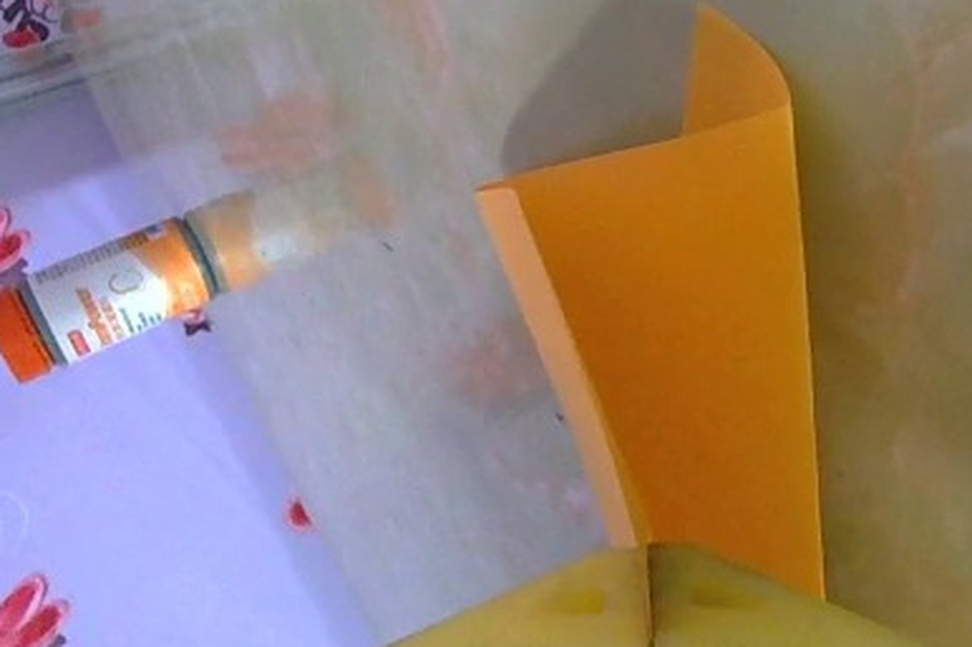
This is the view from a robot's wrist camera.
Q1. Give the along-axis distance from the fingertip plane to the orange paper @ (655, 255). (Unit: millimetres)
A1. It's 25 millimetres.

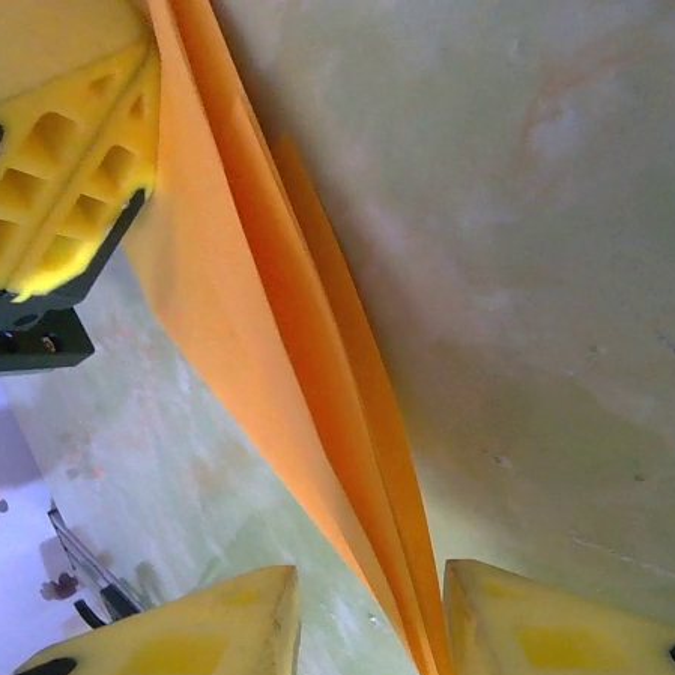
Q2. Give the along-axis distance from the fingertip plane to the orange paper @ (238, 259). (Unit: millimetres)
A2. It's 39 millimetres.

